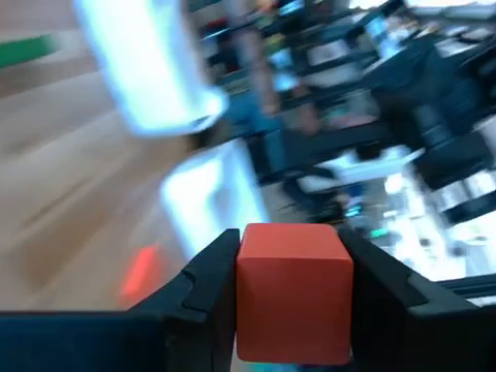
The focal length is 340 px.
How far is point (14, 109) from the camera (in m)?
0.26
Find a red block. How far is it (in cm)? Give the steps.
Location: (295, 265)
Opposite edges: (237, 294), (350, 294)
Size in the image = 350 - 237 = 113 px
Physical size ~ 2.8 cm
Depth = focal length * physical size / size in the image = 340 * 2.8 / 113 = 8.4 cm
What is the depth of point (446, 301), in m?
0.06
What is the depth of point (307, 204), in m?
0.64
